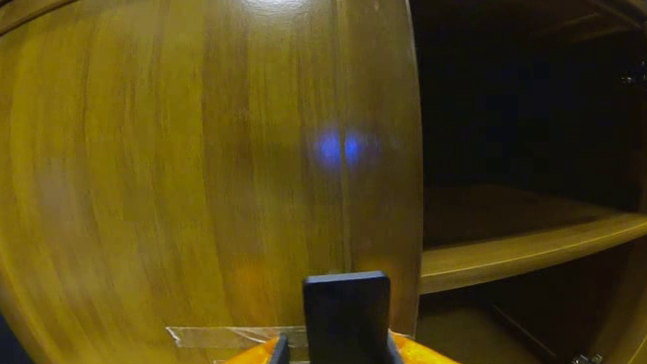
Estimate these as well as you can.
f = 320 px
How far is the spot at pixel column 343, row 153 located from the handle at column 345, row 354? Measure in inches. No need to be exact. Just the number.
4

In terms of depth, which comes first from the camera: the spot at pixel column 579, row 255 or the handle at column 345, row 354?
handle at column 345, row 354

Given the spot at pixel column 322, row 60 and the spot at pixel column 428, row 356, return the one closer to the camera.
spot at pixel column 428, row 356

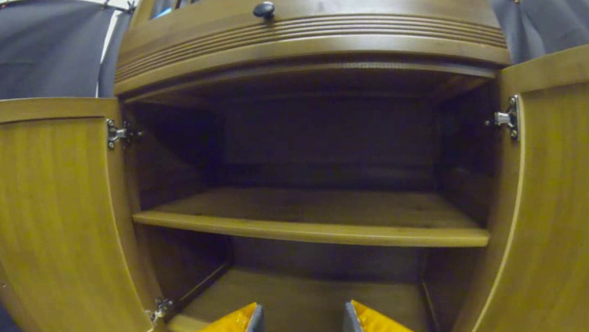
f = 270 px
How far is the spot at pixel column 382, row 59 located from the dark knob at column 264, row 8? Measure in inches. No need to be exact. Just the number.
6

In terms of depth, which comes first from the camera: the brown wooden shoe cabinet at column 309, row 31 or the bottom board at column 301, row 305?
brown wooden shoe cabinet

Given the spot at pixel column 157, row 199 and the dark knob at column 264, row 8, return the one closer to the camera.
dark knob at column 264, row 8

